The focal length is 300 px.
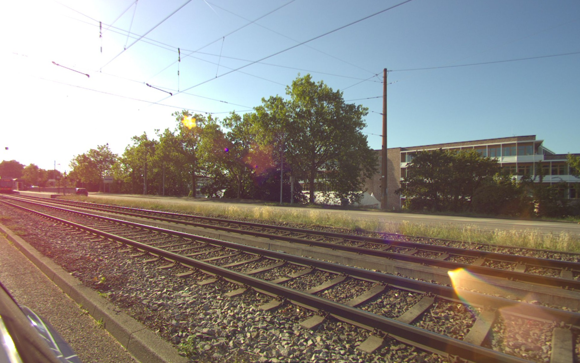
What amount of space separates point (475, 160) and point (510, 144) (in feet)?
157

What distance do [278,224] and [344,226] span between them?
9.03 feet

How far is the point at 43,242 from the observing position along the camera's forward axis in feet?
25.7

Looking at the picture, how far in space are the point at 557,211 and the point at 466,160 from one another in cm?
876

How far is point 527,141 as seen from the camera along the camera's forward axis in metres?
62.9

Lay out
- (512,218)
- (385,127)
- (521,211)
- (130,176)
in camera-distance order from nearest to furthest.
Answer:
(512,218) → (521,211) → (385,127) → (130,176)

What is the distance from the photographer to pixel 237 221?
38.7 ft

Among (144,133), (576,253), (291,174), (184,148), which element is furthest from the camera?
(144,133)

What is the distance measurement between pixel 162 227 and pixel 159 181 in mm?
50315

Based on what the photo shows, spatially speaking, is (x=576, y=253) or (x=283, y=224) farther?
(x=283, y=224)

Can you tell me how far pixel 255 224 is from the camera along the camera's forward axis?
12252 millimetres

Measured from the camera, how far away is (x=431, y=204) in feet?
101

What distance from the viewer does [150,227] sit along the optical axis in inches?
386

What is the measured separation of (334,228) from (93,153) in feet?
285

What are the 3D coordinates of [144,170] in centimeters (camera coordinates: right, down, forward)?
(-2880, -207, 6159)

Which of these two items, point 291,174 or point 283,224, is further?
point 291,174

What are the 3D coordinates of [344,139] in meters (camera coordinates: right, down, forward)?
(5.84, -3.93, 29.70)

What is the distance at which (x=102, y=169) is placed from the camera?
257 feet

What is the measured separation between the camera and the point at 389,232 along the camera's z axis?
9323 mm

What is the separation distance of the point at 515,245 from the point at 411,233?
2.45m

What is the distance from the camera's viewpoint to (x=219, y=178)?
51.4m

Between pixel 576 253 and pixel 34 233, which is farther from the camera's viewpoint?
pixel 34 233

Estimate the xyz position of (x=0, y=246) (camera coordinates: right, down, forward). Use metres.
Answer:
(-7.20, 1.62, 7.62)
